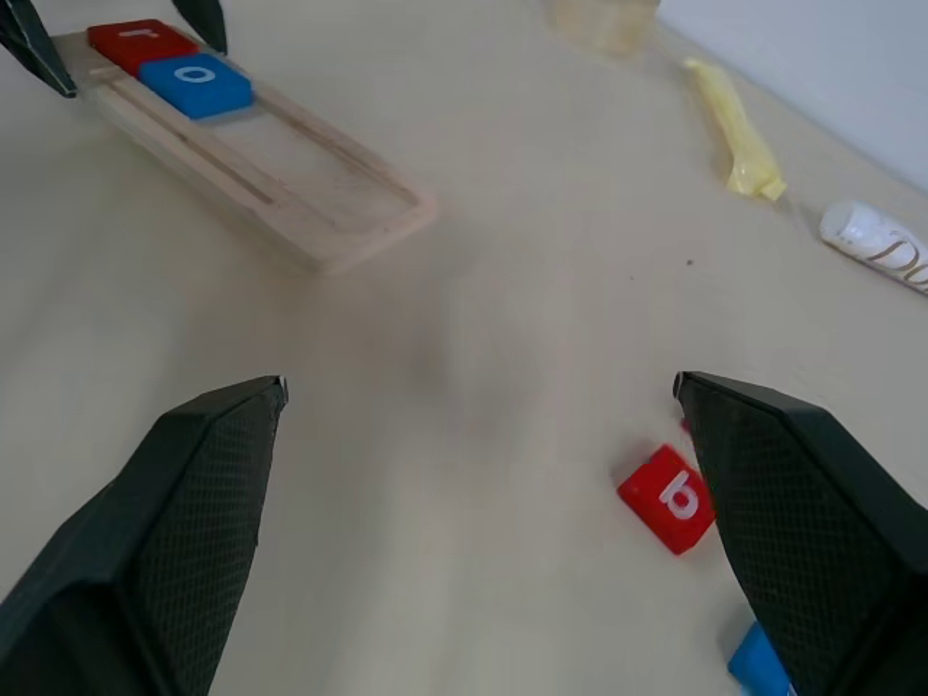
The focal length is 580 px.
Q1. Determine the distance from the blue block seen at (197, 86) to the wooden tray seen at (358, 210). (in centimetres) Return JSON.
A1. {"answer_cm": 9.6}

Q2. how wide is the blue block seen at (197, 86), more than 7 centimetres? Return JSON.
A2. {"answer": false}

